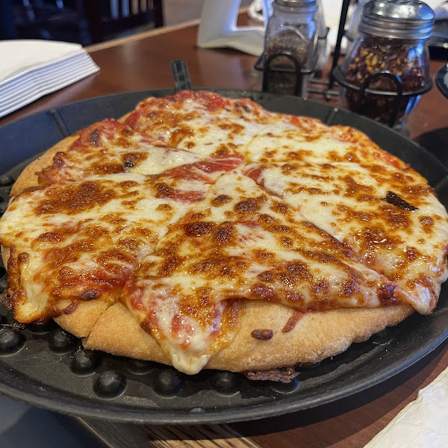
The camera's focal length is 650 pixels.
the pizza slice @ (242, 273) depth: 0.295 metres.
